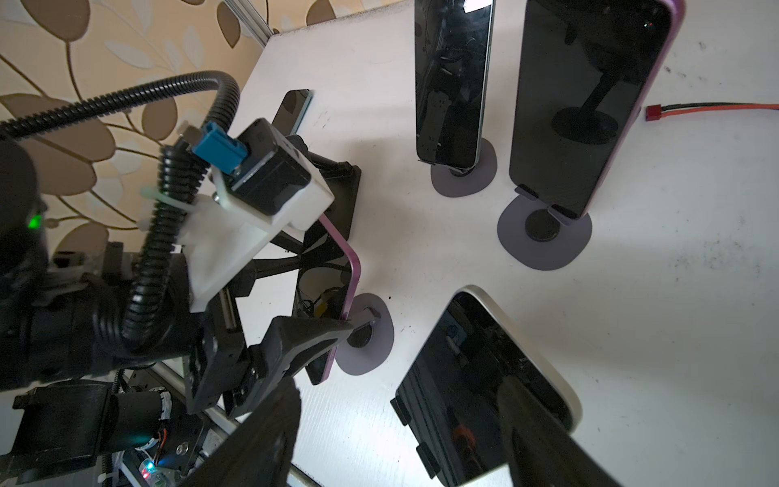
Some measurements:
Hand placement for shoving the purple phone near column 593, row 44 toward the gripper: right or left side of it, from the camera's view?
Right
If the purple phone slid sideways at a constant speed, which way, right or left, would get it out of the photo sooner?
Right
